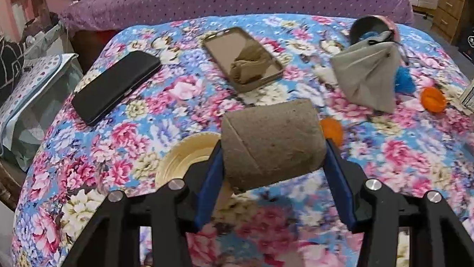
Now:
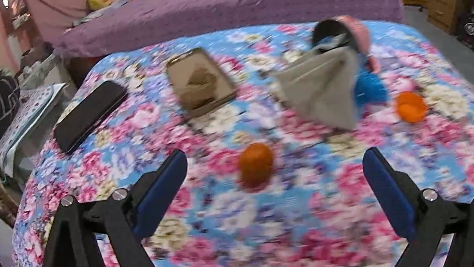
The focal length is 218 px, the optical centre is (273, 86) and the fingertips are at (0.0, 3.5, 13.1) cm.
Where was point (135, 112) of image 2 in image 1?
[174, 84]
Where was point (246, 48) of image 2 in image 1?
[284, 32]
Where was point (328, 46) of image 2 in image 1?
[377, 39]
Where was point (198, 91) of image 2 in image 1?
[255, 66]
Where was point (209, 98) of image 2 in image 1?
[259, 75]
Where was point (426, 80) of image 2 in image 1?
[444, 80]
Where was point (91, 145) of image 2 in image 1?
[122, 116]
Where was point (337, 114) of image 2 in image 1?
[379, 98]
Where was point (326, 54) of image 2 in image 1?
[376, 46]
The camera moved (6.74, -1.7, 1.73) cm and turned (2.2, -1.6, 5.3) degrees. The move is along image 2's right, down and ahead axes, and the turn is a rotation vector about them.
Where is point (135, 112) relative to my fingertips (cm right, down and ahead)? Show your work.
Match in image 1: (174, 84)
Lens distortion: too large to triangulate
Estimated depth ≈ 25.7 cm
Right of the camera ≈ -19.3 cm
Down from the camera ≈ 3.7 cm
Offset = (right, down, depth) - fingertips = (-19.3, 3.7, 25.7) - (0.0, 3.5, 13.1) = (-19.3, 0.2, 12.6) cm
If I closed now, would that point be between the fingertips? no
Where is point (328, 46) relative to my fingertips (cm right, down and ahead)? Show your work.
Match in image 1: (377, 39)
Lens distortion: too large to triangulate
Estimated depth ≈ 20.9 cm
Right of the camera ≈ 5.5 cm
Down from the camera ≈ -3.9 cm
Offset = (right, down, depth) - fingertips = (5.5, -3.9, 20.9) - (0.0, 3.5, 13.1) = (5.5, -7.4, 7.8) cm
If I closed now, would that point be between the fingertips? no
